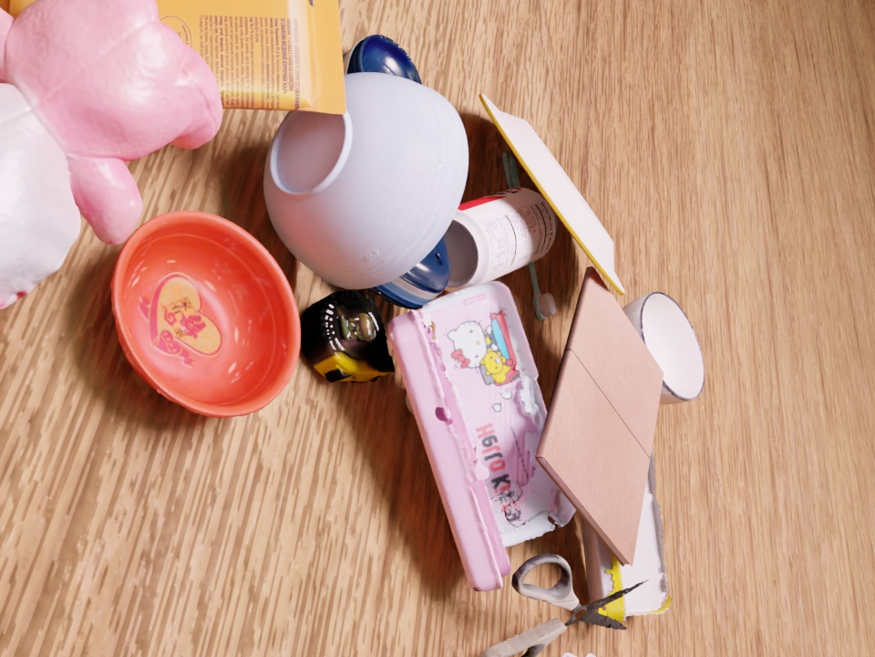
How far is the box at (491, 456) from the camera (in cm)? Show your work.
Edges: (409, 311), (501, 587)
Physical size: about 20.9 cm
Apparent size = sqrt((501 - 409)^2 + (587 - 311)^2) = 291 px
Focal length: about 840 px
Distance from the camera = focal length * physical size / apparent size = 840 * 20.9 / 291 = 60.3 cm
